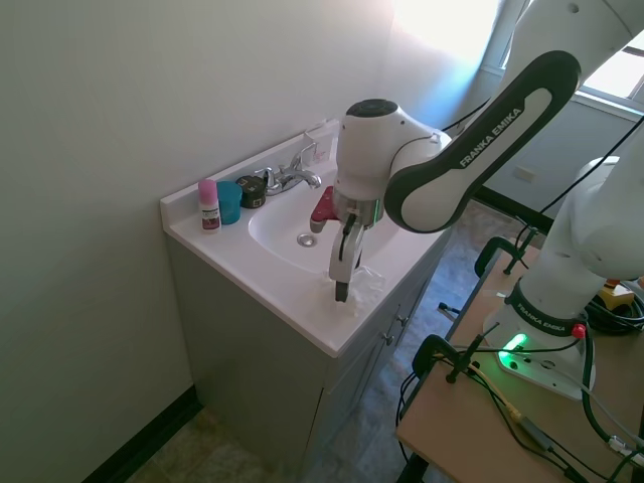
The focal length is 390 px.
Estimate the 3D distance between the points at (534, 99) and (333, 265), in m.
0.344
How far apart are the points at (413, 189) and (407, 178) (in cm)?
1.7
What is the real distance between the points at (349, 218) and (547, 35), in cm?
33.4
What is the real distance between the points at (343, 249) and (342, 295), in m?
0.161
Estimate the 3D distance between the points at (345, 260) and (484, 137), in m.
0.263
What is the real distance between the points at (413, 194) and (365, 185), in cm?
11.1
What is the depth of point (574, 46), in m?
0.409
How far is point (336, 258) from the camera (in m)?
0.608
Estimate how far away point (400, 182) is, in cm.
49.4
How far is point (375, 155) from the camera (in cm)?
54.8
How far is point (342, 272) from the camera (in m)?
0.618
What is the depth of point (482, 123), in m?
0.439
